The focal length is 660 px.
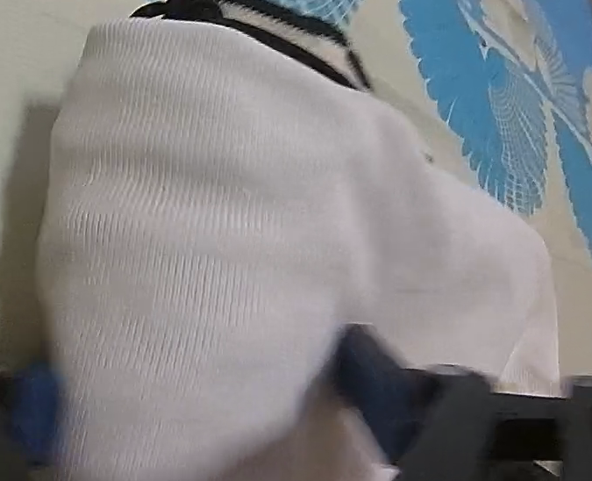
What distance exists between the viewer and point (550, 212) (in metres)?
0.524

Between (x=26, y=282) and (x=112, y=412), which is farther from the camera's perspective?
(x=26, y=282)

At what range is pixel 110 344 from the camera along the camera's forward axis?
0.117 metres

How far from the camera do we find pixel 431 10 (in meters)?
0.407

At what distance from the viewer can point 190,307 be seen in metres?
0.121

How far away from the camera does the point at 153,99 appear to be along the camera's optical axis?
0.125 meters

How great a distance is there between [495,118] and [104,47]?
0.380 meters

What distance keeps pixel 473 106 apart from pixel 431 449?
1.235 feet

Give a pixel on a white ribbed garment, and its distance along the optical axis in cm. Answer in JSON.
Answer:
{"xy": [237, 211], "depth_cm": 12.7}

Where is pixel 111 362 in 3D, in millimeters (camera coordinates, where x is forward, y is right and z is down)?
(117, -34, 23)

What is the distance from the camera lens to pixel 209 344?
0.122 metres

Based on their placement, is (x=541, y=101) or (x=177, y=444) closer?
(x=177, y=444)

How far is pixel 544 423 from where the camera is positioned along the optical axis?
8.9cm

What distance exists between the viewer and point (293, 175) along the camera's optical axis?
0.133 meters

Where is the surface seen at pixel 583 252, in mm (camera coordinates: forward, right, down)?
(599, 282, 16)

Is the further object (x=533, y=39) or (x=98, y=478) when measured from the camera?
(x=533, y=39)

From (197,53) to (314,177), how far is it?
3.5 centimetres

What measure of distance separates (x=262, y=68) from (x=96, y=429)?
7.9 cm
